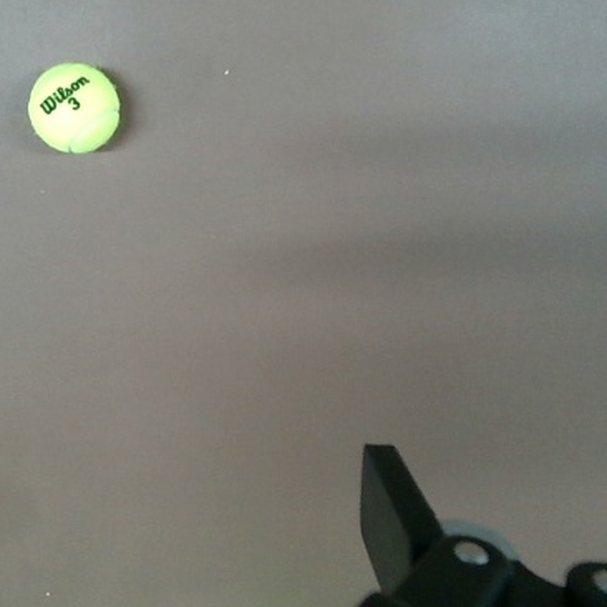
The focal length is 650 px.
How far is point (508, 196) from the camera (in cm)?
55.3
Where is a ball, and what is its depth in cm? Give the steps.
Location: (73, 105)
Endpoints: (29, 108), (118, 108)
Apparent size = 118 − 29 = 89 px
True size ≈ 6.6 cm
Distance = focal length × true size / apparent size = 650 × 6.6 / 89 = 48.2 cm
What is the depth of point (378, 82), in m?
0.53
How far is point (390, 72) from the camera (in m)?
0.53
